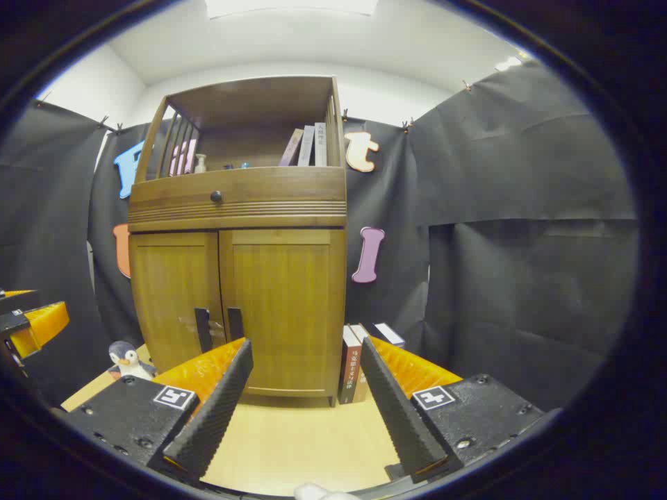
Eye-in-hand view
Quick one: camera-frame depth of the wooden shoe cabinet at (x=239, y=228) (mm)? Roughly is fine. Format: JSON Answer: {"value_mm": 449}
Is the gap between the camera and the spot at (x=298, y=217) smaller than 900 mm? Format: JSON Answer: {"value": true}
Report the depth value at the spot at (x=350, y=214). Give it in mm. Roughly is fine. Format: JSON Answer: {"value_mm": 1059}
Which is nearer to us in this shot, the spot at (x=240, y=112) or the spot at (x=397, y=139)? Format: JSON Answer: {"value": "spot at (x=240, y=112)"}
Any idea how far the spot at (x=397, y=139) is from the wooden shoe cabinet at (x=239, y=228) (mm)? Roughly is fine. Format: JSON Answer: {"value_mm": 1180}
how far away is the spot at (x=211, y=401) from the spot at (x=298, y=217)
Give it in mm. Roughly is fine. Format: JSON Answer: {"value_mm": 423}
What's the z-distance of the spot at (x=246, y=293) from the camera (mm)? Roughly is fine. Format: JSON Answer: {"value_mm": 455}
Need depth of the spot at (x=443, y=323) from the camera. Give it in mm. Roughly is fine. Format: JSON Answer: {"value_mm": 960}
